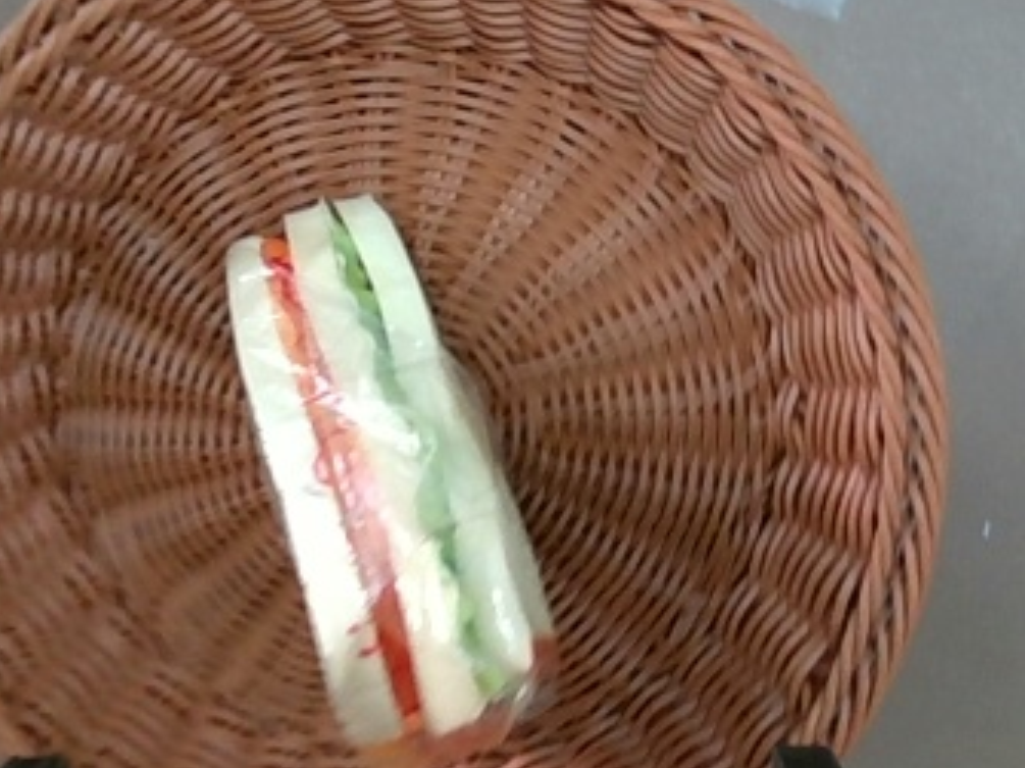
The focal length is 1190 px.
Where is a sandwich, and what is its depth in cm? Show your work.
Pixel: (383, 478)
Edge pixels: (283, 511), (493, 454)
Span in the image = √((493 - 283)² + (511 - 454)²) = 218 px
Physical span ≈ 5.1 cm
Depth = focal length × physical span / span in the image = 1190 × 5.1 / 218 = 27.8 cm
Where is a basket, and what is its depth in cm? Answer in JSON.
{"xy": [735, 319], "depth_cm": 34.4}
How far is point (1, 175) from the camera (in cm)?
32.8
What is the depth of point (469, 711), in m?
0.247
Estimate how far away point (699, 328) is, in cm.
34.6
